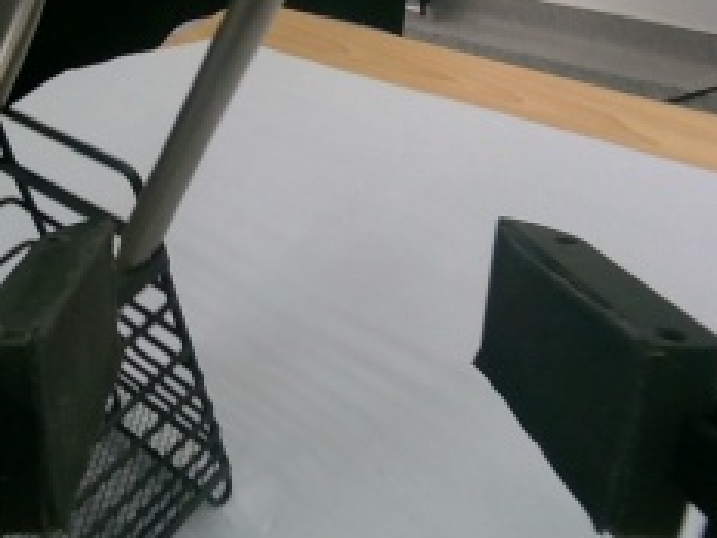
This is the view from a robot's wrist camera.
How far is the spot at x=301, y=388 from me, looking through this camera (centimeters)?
28.3 cm

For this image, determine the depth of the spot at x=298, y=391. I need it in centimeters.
28.2 cm

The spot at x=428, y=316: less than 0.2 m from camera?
no

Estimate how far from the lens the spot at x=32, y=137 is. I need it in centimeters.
42.0 cm

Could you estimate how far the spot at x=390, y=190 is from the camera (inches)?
14.6 in

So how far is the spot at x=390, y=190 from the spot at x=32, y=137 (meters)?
0.244 m

